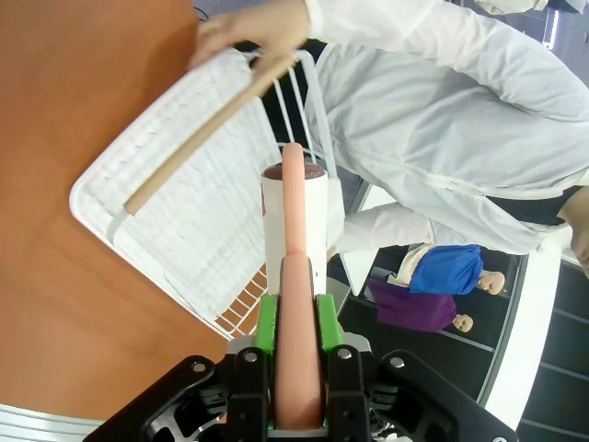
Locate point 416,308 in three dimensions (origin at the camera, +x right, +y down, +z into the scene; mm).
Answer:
(1068, 719, 2719)

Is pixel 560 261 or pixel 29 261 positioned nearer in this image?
pixel 29 261

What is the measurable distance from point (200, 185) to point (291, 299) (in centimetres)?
41.6

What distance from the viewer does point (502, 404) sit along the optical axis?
352.6 cm

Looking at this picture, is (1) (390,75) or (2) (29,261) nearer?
(2) (29,261)

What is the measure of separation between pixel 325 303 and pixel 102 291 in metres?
0.390

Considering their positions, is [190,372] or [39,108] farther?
[39,108]

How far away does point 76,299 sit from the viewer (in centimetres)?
37.1

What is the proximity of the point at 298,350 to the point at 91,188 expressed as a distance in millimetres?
348

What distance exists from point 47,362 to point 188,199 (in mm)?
329

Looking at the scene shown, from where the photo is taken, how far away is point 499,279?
6.439ft

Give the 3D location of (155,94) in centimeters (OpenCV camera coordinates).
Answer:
(-18.3, -17.5, 39.3)

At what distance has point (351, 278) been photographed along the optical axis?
1395 mm

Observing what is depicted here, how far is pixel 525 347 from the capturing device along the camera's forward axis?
3763 mm

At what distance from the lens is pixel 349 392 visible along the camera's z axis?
0.090m

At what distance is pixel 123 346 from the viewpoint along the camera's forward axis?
0.465 m

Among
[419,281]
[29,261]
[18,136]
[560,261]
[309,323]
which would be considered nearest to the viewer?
[309,323]

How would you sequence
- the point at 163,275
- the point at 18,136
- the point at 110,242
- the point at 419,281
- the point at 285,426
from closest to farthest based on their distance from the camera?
the point at 285,426
the point at 18,136
the point at 110,242
the point at 163,275
the point at 419,281

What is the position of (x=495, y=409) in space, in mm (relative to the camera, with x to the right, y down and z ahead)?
(2799, 2538, 3534)

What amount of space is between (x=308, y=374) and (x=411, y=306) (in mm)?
2885

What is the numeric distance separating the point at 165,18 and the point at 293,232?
37.0 centimetres

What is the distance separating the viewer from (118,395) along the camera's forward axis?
471 mm

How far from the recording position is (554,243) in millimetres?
4161
